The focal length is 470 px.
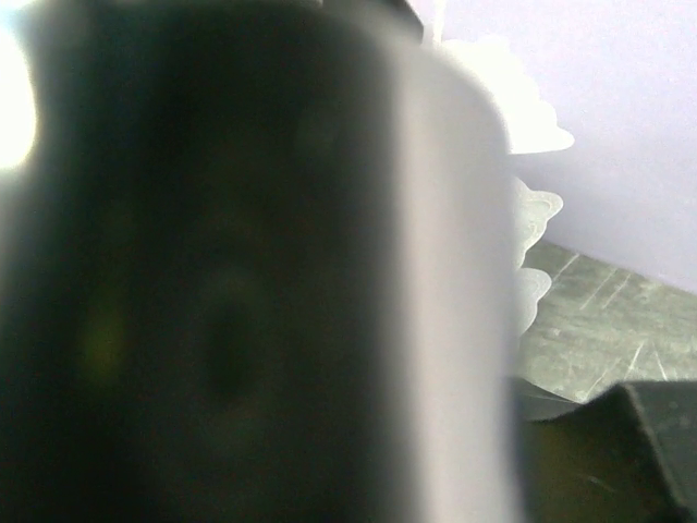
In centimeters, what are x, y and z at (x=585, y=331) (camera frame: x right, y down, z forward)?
(25.8, 7.6, 50.7)

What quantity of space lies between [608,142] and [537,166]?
80mm

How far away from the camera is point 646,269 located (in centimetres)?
56.1

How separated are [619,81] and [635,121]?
4.6 cm

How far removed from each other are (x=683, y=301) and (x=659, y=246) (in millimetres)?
70

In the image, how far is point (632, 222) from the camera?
0.533m

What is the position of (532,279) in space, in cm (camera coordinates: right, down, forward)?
(21.5, 2.1, 54.9)

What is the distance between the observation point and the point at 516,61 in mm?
482

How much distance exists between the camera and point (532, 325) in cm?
51.2

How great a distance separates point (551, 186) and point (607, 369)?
216 mm

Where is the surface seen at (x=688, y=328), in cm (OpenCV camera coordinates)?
(37.5, 7.4, 50.9)

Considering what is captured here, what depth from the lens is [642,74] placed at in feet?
1.425

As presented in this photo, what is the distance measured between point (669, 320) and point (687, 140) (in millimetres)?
198

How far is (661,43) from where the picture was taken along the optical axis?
411mm

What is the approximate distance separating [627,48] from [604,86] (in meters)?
0.039

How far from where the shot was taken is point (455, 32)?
49.5 centimetres

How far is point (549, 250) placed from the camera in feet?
1.933

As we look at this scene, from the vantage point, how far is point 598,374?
47.2 centimetres
